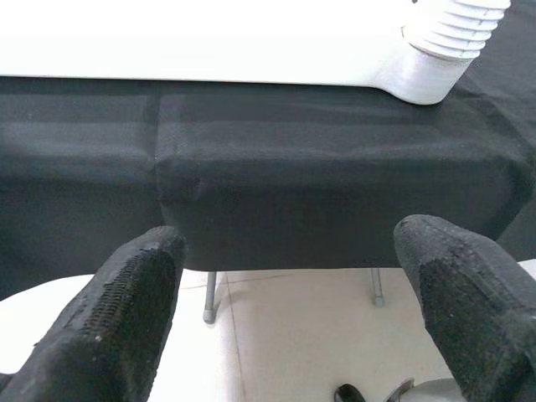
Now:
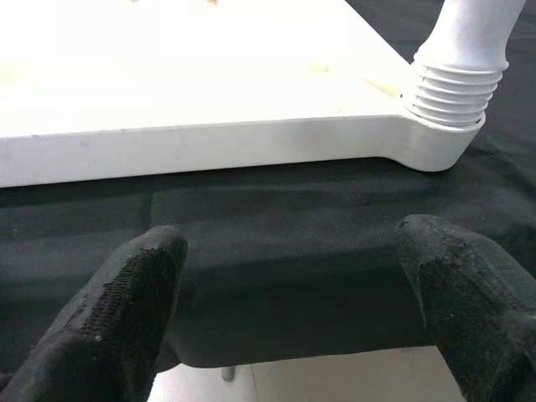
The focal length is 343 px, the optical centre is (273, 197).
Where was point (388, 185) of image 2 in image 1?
[379, 111]
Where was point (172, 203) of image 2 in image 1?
[177, 106]
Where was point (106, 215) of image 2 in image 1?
[114, 110]
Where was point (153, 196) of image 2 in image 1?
[160, 98]
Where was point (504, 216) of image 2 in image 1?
[480, 147]
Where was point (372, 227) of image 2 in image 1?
[361, 144]
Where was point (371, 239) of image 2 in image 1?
[359, 154]
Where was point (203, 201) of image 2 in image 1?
[207, 107]
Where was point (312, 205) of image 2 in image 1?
[309, 121]
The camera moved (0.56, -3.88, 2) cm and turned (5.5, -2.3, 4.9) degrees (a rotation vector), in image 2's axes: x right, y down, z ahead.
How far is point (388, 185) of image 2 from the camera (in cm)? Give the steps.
In image 1: (379, 111)
Lens distortion: small
With the camera's turn undone = (379, 111) rotated by (-5.5, 2.3, -4.9) degrees = (386, 135)
Parallax in y = 135 - 185 = -50 px
Pixels from centre = 135 - 197 = -62 px
Depth = (focal length * move down - pixels from centre * move ahead) / parallax = (343 * (-3.88) - (-62) * 2) / (-50) = (-1330.84 - (-124)) / (-50) = -1206.84 / (-50) = 24.1 cm
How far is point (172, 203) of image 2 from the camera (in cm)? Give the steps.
In image 1: (177, 106)
Lens distortion: small
With the camera's turn undone = (177, 106) rotated by (-5.5, 2.3, -4.9) degrees = (188, 149)
Parallax in y = 149 - 203 = -54 px
Pixels from centre = 149 - 197 = -48 px
Depth = (focal length * move down - pixels from centre * move ahead) / parallax = (343 * (-3.88) - (-48) * 2) / (-54) = (-1330.84 - (-96)) / (-54) = -1234.84 / (-54) = 22.9 cm
